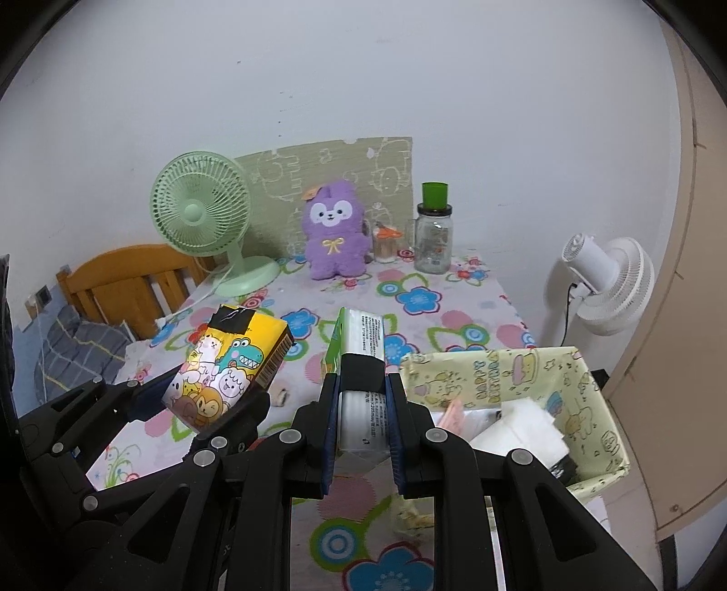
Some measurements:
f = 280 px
**Question:** For this image, determine the depth of the spot at pixel x=519, y=247. Use a full sentence.
**Answer:** The range from the camera to the spot at pixel x=519, y=247 is 67.8 cm.

**Question:** Is the spot at pixel x=453, y=418 less than 10 cm out from the lens? Yes or no?
**Answer:** no

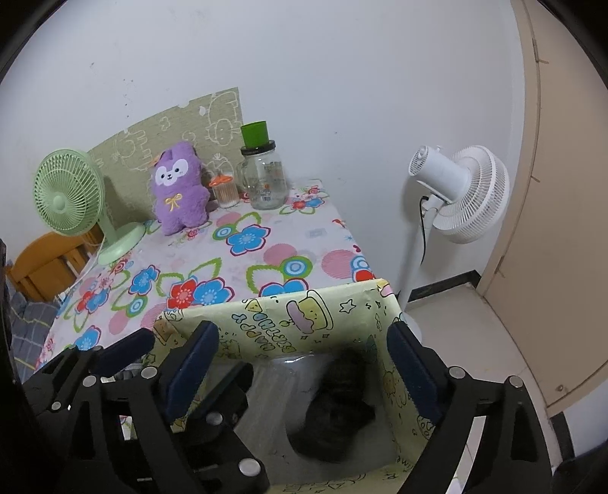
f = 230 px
**Question:** For this image, determine the depth of the spot at pixel x=298, y=459. Use a full sentence.
**Answer:** The range from the camera to the spot at pixel x=298, y=459 is 14.6 cm.

**Question:** Is the spot at pixel x=306, y=156 less than 90 cm out from the lens? Yes or no?
**Answer:** yes

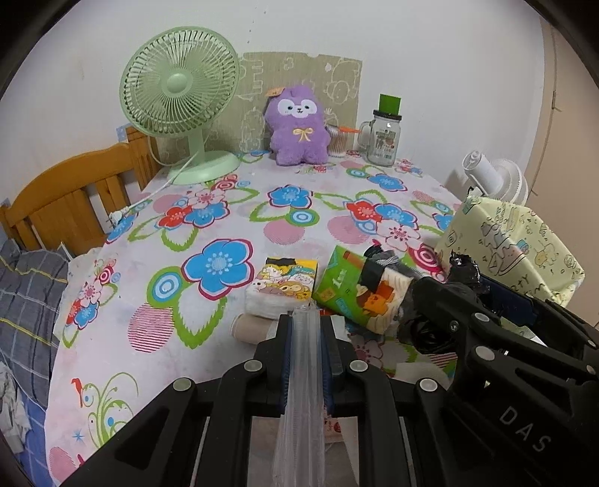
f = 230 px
**Question:** For this image, determine the depth of the spot at pixel x=324, y=256. Use a full sentence.
**Answer:** The range from the camera to the spot at pixel x=324, y=256 is 26.7 cm.

**Question:** Is the spot at pixel x=447, y=99 less than 20 cm out from the lens? Yes or no?
**Answer:** no

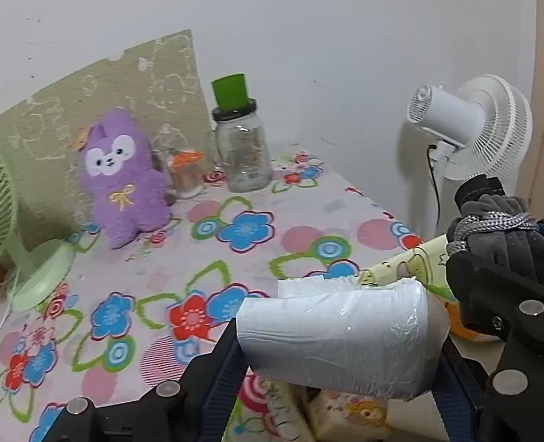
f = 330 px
**Question:** For this image, determine the depth of the spot at pixel x=142, y=342. Use a full sentence.
**Answer:** The range from the camera to the spot at pixel x=142, y=342 is 33.5 cm.

**Question:** Is the spot at pixel x=242, y=264 less than 87 cm out from the lens? Yes or no?
**Answer:** yes

